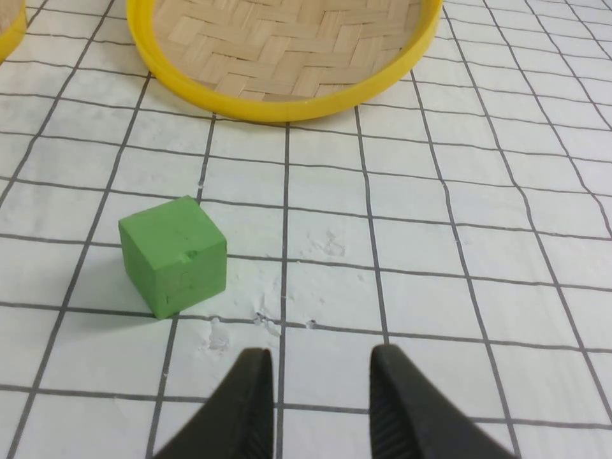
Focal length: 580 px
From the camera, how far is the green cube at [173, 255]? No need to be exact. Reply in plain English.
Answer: The camera is separated from the green cube at [173, 255] by 0.23m.
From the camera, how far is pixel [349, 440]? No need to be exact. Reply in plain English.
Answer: The camera is separated from pixel [349, 440] by 0.22m.
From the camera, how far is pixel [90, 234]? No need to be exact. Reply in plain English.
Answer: The camera is separated from pixel [90, 234] by 0.28m.
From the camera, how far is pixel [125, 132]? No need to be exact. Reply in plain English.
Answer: The camera is separated from pixel [125, 132] by 0.35m.
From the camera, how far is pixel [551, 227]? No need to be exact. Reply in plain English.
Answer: The camera is separated from pixel [551, 227] by 0.34m.
